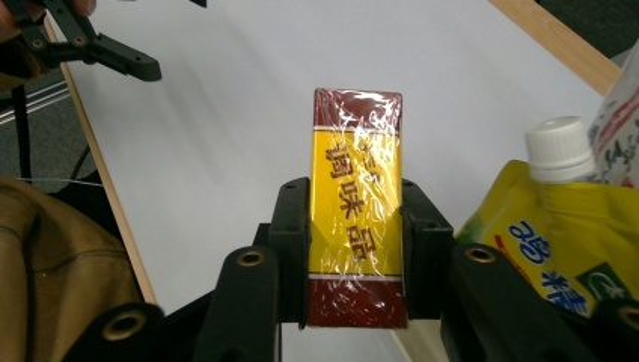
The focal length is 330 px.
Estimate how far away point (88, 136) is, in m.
0.372
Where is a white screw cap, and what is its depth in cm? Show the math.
Location: (558, 145)
Edges: (552, 119), (565, 181)
Apparent size = √((565 - 552)² + (181 - 119)²) = 63 px
Actual size ≈ 2.5 cm
Distance from the camera = focal length × actual size / apparent size = 330 × 2.5 / 63 = 13.1 cm
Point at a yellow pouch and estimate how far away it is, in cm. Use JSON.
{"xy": [562, 228], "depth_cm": 13.4}
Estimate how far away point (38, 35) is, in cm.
21.1
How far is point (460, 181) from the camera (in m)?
0.329
